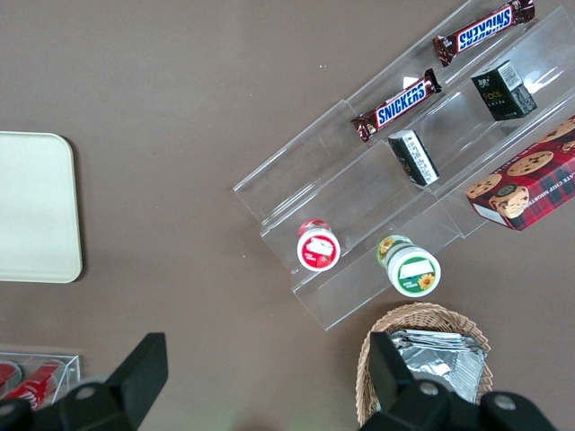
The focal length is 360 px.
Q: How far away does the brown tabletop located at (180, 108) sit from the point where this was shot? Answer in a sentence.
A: That's 56 cm.
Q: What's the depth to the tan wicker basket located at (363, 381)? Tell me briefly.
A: 61 cm from the camera.
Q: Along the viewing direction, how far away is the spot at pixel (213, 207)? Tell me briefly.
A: Roughly 59 cm from the viewpoint.
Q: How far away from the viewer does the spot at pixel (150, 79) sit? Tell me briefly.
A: Approximately 55 cm.
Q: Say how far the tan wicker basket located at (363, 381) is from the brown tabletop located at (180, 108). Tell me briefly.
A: About 54 cm, straight-line.
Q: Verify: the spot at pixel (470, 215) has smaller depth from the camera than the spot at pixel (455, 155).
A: yes
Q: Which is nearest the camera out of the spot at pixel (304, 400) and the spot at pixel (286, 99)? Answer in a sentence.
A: The nearer one is the spot at pixel (286, 99).
